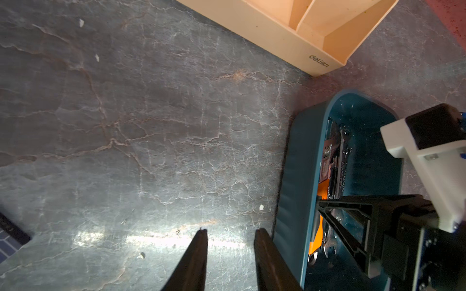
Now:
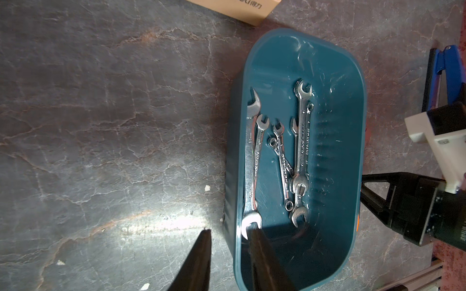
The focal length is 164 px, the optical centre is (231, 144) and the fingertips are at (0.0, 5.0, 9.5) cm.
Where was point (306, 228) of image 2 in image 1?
[338, 261]
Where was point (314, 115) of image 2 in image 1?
[351, 157]
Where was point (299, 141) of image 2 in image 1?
[338, 177]
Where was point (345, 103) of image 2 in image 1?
[382, 150]
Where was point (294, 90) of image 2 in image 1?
[338, 132]
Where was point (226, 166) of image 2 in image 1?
[281, 190]
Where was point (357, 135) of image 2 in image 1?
[395, 181]
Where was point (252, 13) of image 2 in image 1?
[318, 69]
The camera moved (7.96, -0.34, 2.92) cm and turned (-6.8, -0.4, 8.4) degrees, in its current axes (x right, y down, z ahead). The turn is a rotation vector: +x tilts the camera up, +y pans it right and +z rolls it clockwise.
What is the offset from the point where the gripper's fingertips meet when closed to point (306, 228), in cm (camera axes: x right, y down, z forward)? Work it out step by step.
Same point in image 1: (338, 261)
Lens distortion: small
Without the rotation = (338, 261) rotated by (6.8, 0.4, -8.4) degrees = (346, 219)
Parallax in x = 346 - 306 = 40 px
Pixels from centre = 346 - 231 = 115 px
Depth = (focal length * move right - pixels from centre * move ahead) / parallax = (164 * 7.96 - 115 * 2.92) / 40 = (1305.44 - 335.8) / 40 = 969.64 / 40 = 24.2 cm
Right of the camera ~ 11.2 cm
Down from the camera ~ 11.7 cm
From the fingertips = (right, down, depth) - fingertips = (11.2, 11.7, 24.2) - (0.0, 5.0, 9.5) = (11.2, 6.7, 14.7) cm
If I closed now, would that point be between the fingertips? no
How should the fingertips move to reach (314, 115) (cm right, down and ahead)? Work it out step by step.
Same point in image 1: (351, 157)
Lens distortion: small
Without the rotation = (351, 157) rotated by (6.8, 0.4, -8.4) degrees = (352, 120)
Parallax in x = 352 - 314 = 38 px
Pixels from centre = 352 - 231 = 121 px
Depth = (focal length * move right - pixels from centre * move ahead) / parallax = (164 * 7.96 - 121 * 2.92) / 38 = (1305.44 - 353.32) / 38 = 952.12 / 38 = 25.1 cm
Right of the camera ~ 12.7 cm
Down from the camera ~ -4.1 cm
From the fingertips = (right, down, depth) - fingertips = (12.7, -4.1, 25.1) - (0.0, 5.0, 9.5) = (12.7, -9.1, 15.6) cm
If I closed now, would that point be between the fingertips? no
